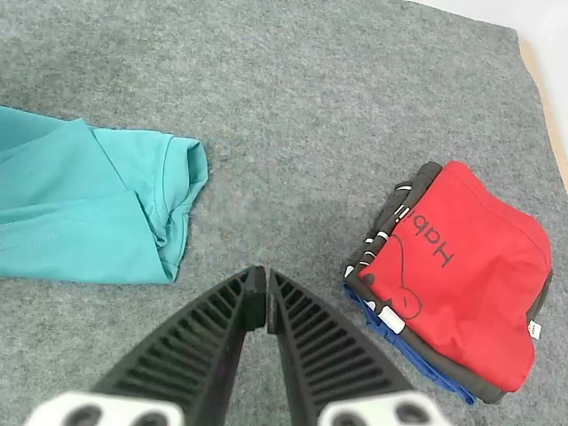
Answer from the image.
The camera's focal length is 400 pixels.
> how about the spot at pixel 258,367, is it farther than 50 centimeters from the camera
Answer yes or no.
No
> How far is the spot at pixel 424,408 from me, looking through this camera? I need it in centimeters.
That's 7.3 centimeters.
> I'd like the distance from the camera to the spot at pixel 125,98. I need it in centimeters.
It's roughly 35.5 centimeters from the lens.
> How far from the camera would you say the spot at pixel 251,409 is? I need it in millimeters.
Its depth is about 296 millimeters.
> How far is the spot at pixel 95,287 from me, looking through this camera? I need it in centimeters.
I'd estimate 29.5 centimeters.
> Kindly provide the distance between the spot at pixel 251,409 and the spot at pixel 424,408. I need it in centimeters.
approx 25.4 centimeters
